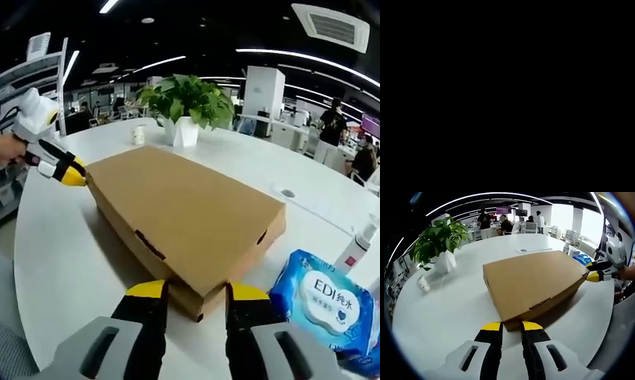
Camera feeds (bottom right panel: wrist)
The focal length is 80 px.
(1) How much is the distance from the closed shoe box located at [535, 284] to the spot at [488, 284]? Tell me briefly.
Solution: Close to 3.3 inches.
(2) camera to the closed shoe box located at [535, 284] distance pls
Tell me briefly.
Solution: Somewhere near 5.7 inches.
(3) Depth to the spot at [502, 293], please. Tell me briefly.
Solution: Roughly 5.2 inches.
